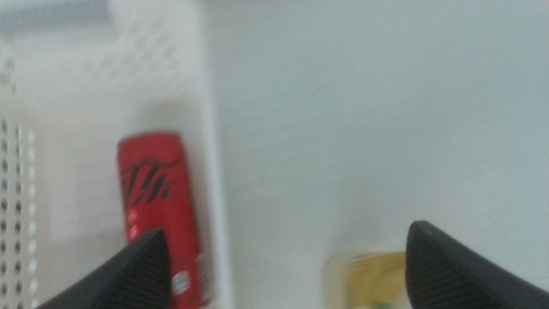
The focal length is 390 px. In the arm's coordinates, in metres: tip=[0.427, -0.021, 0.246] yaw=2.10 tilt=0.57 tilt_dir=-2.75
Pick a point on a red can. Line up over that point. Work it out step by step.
Red can: pixel (159, 214)
Spot straight below the gripper: (260, 241)
Gap right in the image ≈ -0.072 m
Gap up in the image ≈ 0.023 m
Image right, in the arm's axes = (cos(yaw), sin(yaw)) = (cos(2.10), sin(2.10)) = (-0.505, 0.863)
Image up, in the arm's axes = (-sin(yaw), cos(yaw)) = (-0.863, -0.505)
Move = gap right * image right + gap up * image up = -0.072 * (-0.505, 0.863) + 0.023 * (-0.863, -0.505) = (0.017, -0.074) m
Goal = tip + move = (0.427, -0.021) + (0.017, -0.074) = (0.444, -0.095) m
Distance to move = sqrt(0.017^2 + (-0.074)^2) = 0.076 m
Lined up before moving (within 0.02 m)? 0.076 >= 0.02, so no
